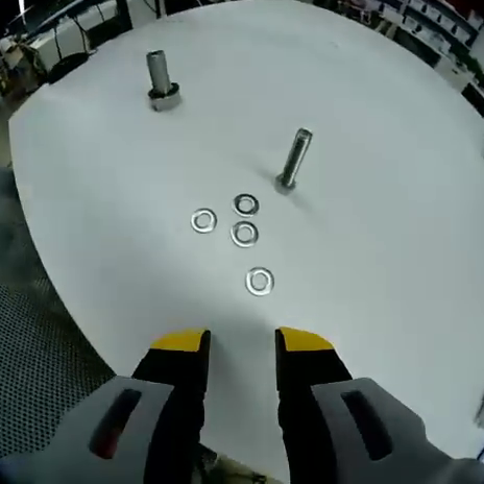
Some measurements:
1. What would you say the width of the small washer at (260, 281) is? A rough figure will do.
19 millimetres.
2. At what distance from the camera does the small washer at (260, 281) appear? A rough figure will do.
147 millimetres.
